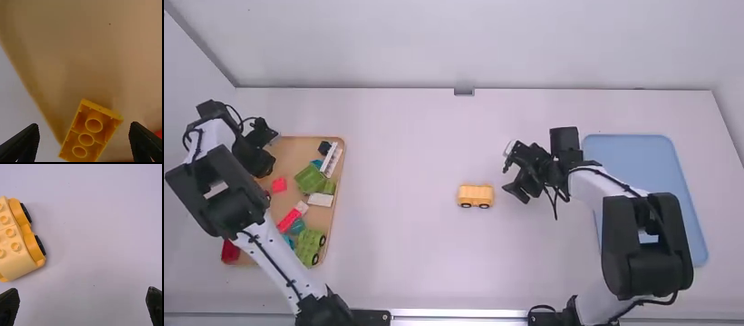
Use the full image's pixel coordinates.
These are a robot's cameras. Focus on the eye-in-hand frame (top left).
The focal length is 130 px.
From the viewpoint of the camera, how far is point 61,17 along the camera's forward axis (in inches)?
3.90

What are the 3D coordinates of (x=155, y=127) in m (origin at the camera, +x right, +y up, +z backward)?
(0.065, -0.041, -0.113)

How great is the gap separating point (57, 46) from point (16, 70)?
0.050 m

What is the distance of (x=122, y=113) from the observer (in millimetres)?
116

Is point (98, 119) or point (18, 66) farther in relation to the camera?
point (18, 66)

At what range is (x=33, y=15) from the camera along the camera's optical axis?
0.104 meters

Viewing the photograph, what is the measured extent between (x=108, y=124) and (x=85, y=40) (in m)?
0.067

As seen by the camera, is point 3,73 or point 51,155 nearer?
point 3,73

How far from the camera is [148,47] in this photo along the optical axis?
0.092 m

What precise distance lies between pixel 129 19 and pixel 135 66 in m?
0.034

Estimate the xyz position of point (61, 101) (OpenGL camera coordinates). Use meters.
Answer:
(-0.019, -0.019, -0.128)

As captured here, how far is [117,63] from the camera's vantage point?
10.2cm

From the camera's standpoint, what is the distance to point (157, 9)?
0.083 meters

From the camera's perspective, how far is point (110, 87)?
0.110m

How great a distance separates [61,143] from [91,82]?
8.5 cm

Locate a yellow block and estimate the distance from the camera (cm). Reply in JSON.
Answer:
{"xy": [86, 133], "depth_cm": 10.2}

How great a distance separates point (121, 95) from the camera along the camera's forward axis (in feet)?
0.361

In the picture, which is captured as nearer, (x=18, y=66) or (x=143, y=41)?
(x=143, y=41)
